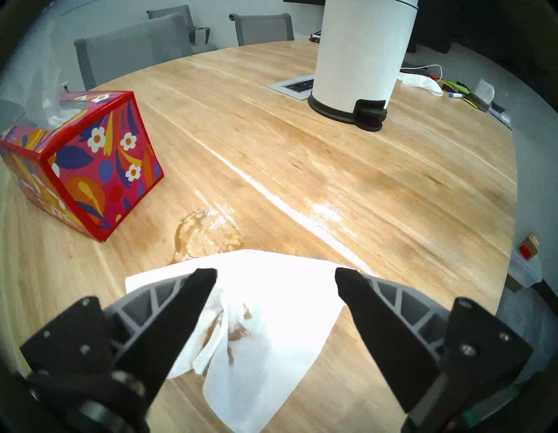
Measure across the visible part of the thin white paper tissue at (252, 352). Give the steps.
Actual size ≈ 14.3 cm
Edge pixels: (226, 252), (270, 419)
Size in the image = sqrt((270 - 226)^2 + (419 - 252)^2) = 173 px
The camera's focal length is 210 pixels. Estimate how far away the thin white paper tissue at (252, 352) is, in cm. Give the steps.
Depth = focal length * actual size / size in the image = 210 * 14.3 / 173 = 17.4 cm
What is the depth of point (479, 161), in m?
0.382
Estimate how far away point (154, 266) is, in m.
0.202
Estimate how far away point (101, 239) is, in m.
0.208
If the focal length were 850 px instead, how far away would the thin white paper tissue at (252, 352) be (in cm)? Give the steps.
Depth = focal length * actual size / size in the image = 850 * 14.3 / 173 = 70.3 cm
